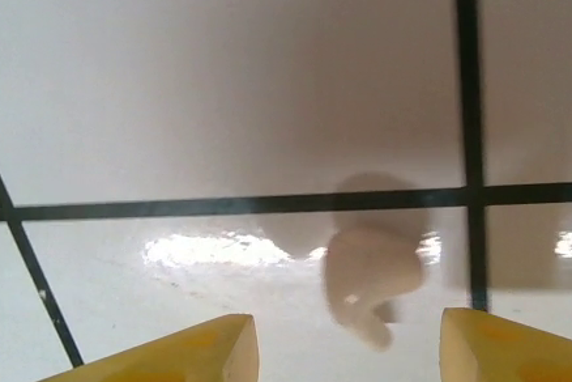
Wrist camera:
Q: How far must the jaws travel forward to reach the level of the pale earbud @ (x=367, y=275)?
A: 0.5 inches
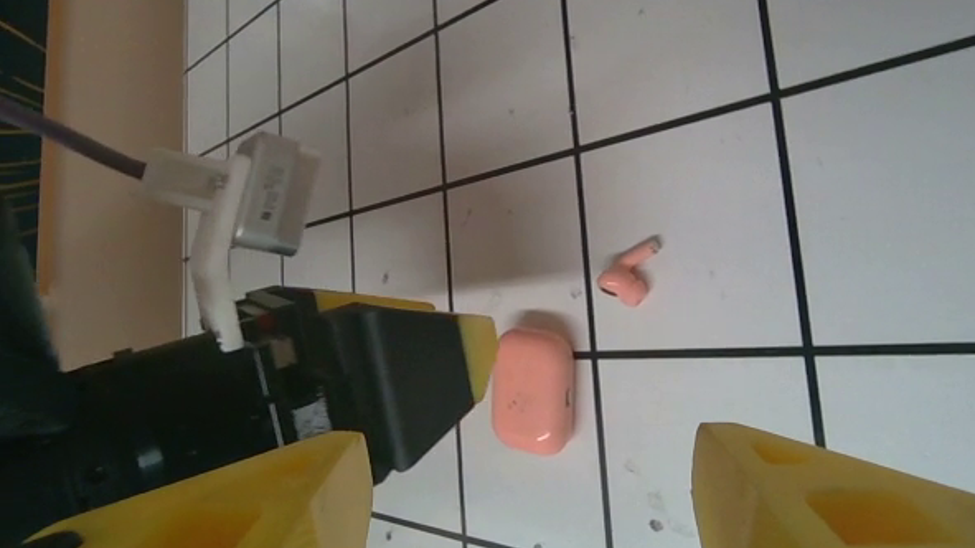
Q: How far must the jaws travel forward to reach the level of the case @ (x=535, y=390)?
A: 6.8 inches
